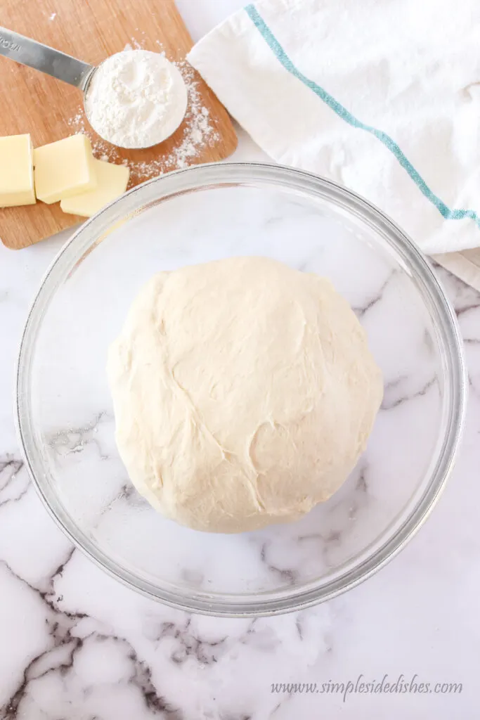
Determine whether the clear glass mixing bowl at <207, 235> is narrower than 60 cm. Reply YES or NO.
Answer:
YES
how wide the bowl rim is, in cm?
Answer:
25.1 cm
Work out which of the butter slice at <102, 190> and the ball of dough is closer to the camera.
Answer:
the ball of dough
